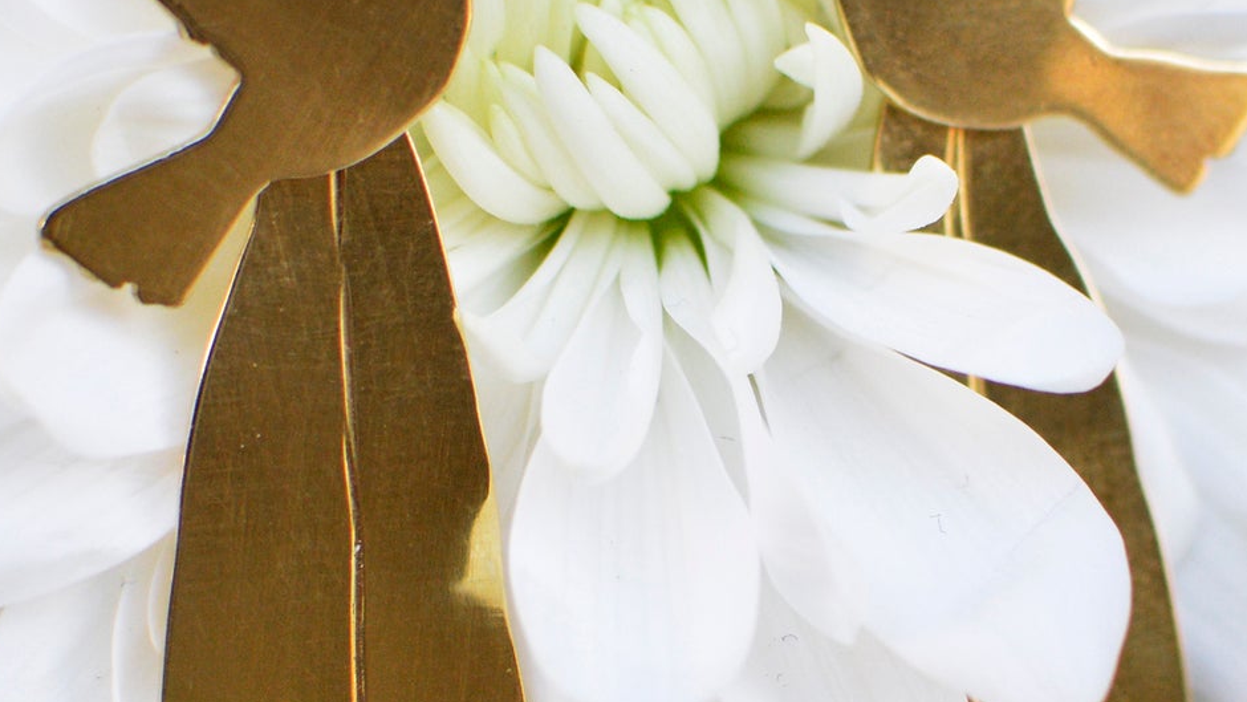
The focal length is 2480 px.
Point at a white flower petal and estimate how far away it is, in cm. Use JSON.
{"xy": [951, 527], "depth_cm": 11.1}
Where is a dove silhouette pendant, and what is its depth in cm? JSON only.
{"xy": [321, 621], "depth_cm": 11.2}
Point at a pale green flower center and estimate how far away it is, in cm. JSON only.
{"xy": [641, 12], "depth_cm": 11.6}
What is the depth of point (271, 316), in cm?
11.0
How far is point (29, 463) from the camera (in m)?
0.11
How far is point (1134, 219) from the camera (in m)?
0.12
